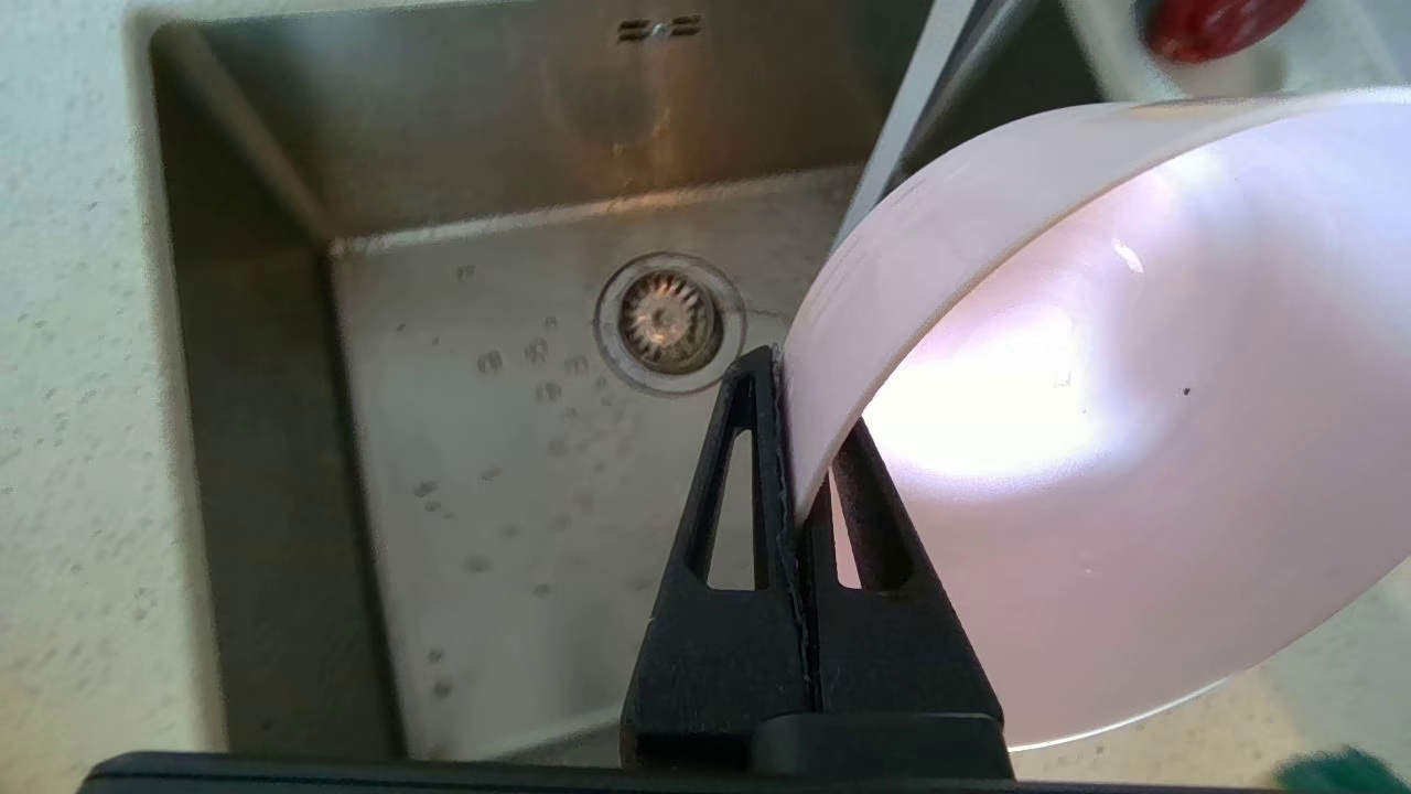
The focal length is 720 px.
**Ignore everything else; how wide is the drain strainer near (668, 323)? Roughly is fine.**
12 cm

**what depth is the drain strainer near (668, 323) at
Roughly is fine.**
56 cm

